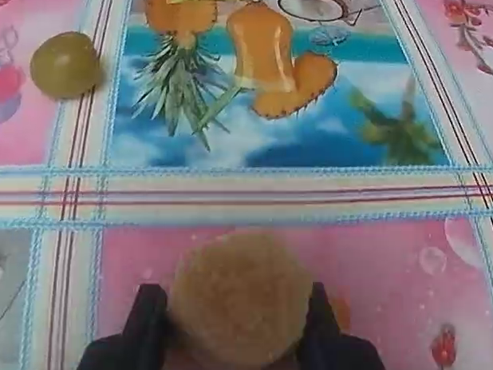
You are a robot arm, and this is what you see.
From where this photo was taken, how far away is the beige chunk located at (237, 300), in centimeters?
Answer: 9.7 centimeters or so.
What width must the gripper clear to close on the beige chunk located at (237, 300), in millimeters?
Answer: 29 millimeters wide.
